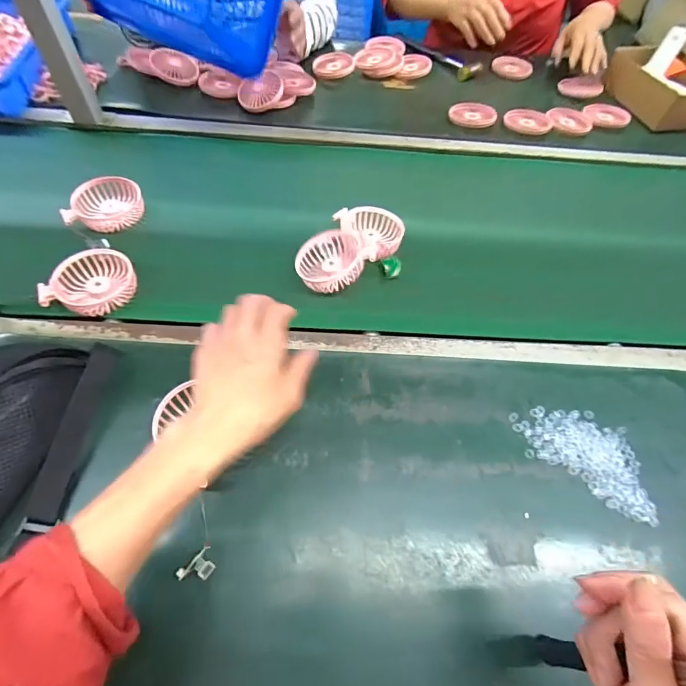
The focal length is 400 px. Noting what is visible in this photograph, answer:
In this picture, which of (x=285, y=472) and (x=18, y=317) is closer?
(x=285, y=472)

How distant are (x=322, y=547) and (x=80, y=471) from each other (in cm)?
24.7

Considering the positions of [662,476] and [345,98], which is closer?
[662,476]

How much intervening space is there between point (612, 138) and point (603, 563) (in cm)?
74.5

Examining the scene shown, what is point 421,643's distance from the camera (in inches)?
13.45

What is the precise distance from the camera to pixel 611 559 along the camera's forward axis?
0.387m

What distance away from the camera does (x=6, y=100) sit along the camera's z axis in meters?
0.650

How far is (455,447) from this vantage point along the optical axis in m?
0.431

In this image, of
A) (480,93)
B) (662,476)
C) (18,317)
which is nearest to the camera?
(662,476)

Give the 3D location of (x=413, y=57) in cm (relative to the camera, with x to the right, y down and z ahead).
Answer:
(14.8, -59.8, 84.1)

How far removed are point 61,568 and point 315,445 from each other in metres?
0.232

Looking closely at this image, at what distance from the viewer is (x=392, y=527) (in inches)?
15.29

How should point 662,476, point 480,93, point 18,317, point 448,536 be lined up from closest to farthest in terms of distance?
point 448,536
point 662,476
point 18,317
point 480,93

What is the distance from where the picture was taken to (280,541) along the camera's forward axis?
373mm

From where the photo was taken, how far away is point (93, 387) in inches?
16.02

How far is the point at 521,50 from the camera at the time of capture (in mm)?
954

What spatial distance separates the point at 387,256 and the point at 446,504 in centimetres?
32.3

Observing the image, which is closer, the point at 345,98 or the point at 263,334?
the point at 263,334

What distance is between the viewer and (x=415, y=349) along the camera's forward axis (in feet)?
1.622

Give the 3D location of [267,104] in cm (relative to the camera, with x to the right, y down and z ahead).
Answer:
(-13.5, -42.9, 72.5)

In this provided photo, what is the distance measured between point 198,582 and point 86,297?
0.350 m

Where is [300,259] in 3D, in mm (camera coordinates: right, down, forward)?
(-57, -112, 538)

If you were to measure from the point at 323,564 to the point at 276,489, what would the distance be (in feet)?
0.266
